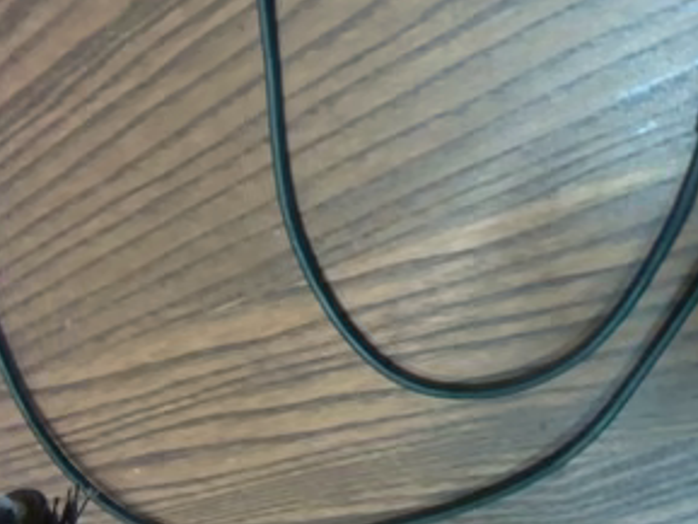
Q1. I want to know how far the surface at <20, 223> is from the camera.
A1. 29.4 cm.

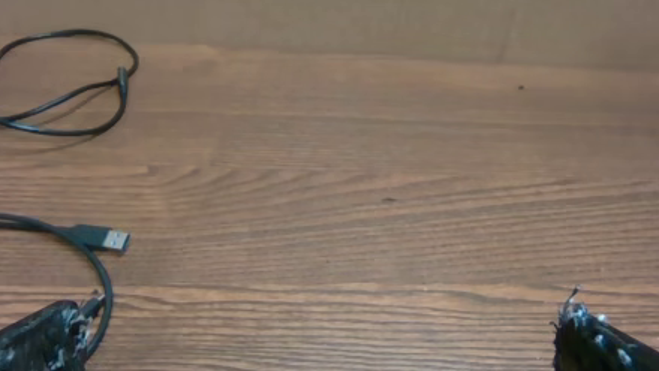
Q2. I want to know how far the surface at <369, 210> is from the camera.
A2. 37.9 cm.

